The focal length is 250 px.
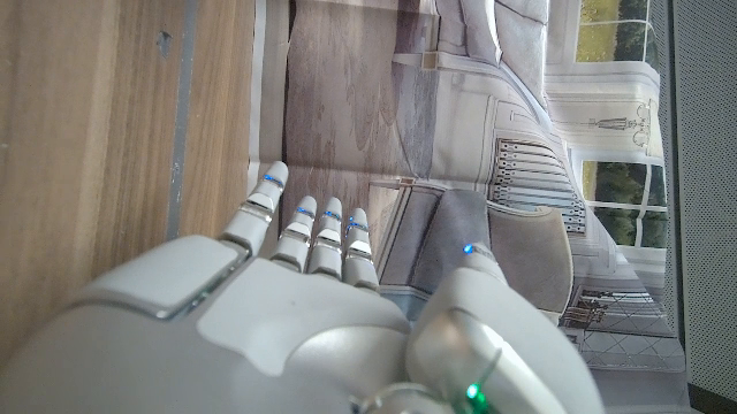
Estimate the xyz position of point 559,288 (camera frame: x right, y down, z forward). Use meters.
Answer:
(0.360, 0.128, 0.470)

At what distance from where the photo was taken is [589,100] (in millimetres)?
550

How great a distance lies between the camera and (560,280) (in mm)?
466

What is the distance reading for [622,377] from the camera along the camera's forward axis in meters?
0.52

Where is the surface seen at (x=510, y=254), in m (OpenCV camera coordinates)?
(0.264, 0.069, 0.457)

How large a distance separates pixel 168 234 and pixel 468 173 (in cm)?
41.0

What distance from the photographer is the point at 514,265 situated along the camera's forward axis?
46.1 centimetres

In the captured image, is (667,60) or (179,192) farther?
(667,60)

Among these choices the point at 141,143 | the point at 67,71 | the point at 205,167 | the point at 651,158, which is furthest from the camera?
the point at 651,158

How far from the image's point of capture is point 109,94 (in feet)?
0.47

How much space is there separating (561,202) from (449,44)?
0.32 meters

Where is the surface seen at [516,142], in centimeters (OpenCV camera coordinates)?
(25.7, -11.1, 43.0)

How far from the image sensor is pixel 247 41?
371 mm

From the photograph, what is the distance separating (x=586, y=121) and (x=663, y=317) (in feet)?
1.30

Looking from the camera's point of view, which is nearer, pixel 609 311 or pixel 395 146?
pixel 395 146

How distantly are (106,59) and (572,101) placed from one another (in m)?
0.74

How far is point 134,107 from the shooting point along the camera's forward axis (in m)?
0.16

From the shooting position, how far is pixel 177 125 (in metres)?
0.21

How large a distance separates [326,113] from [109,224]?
315 millimetres

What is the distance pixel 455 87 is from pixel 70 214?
454 millimetres

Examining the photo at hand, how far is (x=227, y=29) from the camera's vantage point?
0.987ft

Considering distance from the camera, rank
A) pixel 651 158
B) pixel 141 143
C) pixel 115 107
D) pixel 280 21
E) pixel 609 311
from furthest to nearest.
pixel 651 158 → pixel 609 311 → pixel 280 21 → pixel 141 143 → pixel 115 107

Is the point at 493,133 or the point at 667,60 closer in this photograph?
the point at 493,133
